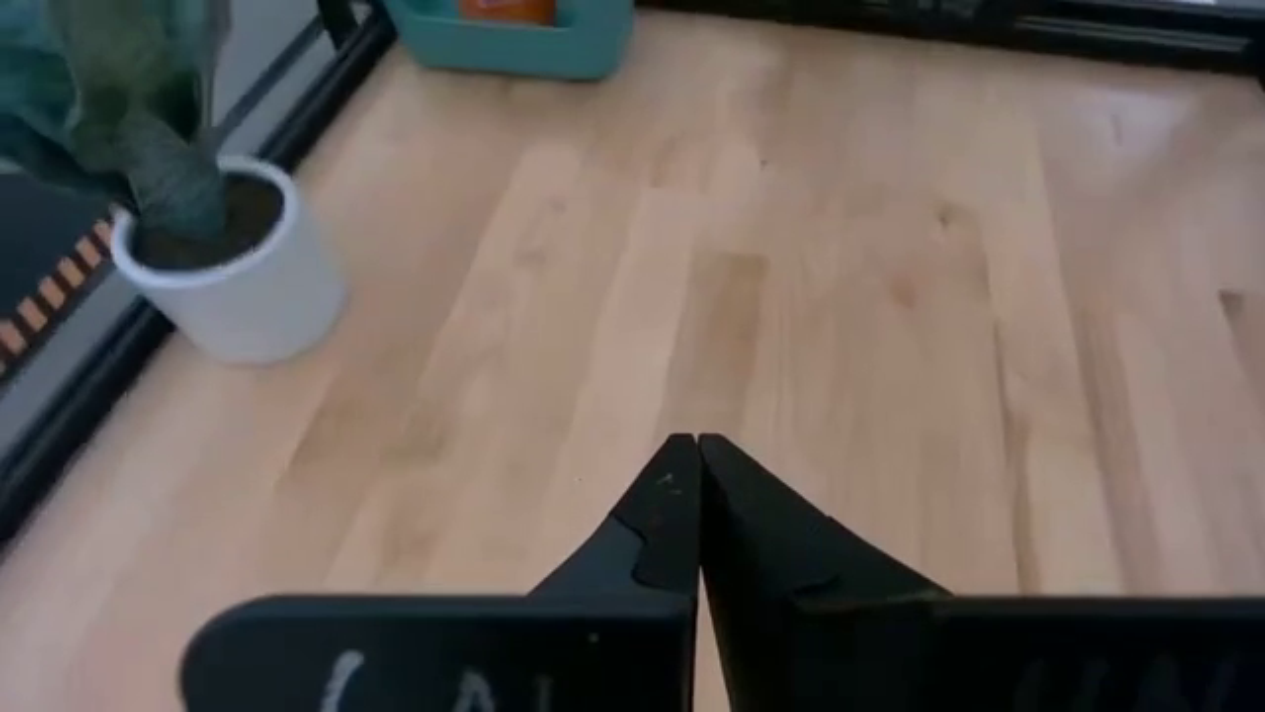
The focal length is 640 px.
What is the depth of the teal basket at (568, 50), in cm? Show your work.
Actual size ≈ 18.1 cm
Edge pixels: (402, 39), (627, 39)
Size in the image = 627 - 402 = 225 px
Distance from the camera = focal length × actual size / size in the image = 640 × 18.1 / 225 = 51.5 cm
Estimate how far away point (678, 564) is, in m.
0.064
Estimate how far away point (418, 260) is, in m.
0.420
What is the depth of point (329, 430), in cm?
35.2
